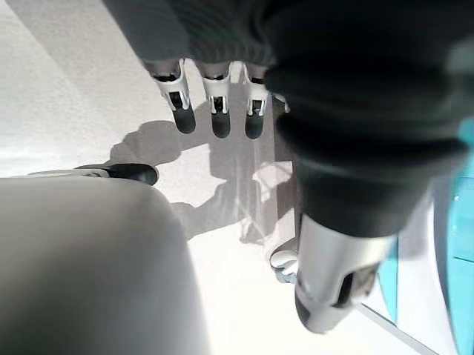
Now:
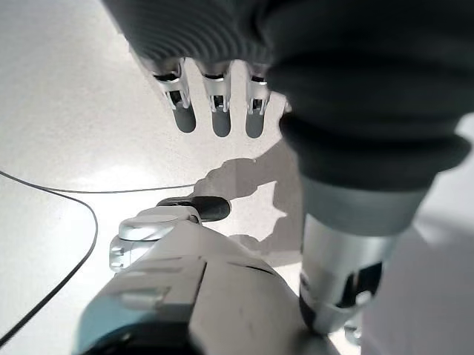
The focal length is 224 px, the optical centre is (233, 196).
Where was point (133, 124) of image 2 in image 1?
[19, 84]
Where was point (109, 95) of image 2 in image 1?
out of view
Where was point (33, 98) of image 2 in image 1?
out of view
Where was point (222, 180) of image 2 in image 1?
[143, 145]
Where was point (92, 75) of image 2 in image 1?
out of view
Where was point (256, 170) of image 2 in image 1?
[179, 134]
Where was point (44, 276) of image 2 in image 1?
out of view
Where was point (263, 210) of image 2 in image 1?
[193, 175]
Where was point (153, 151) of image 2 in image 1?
[52, 117]
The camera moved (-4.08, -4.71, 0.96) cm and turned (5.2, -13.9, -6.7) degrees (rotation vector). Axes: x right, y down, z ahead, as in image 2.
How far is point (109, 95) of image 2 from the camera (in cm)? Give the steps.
In image 1: out of view, so can't triangulate
Depth ≈ 59.5 cm
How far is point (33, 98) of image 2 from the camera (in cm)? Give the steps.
In image 1: out of view, so can't triangulate
Depth ≈ 57.9 cm
